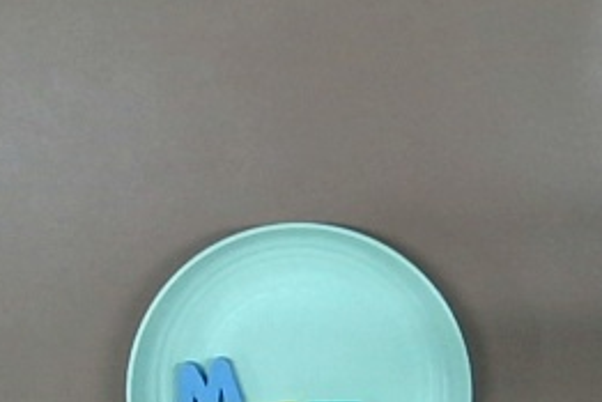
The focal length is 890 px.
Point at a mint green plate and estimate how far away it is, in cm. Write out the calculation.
Pixel: (320, 315)
Edge pixels: (127, 392), (469, 392)
Span in the image = 469 − 127 = 342 px
Real span ≈ 19.8 cm
Depth = focal length × real span ÷ span in the image = 890 × 19.8 ÷ 342 = 51.5 cm
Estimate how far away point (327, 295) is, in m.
0.531
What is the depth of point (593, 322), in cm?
53.5
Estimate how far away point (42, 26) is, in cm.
53.4
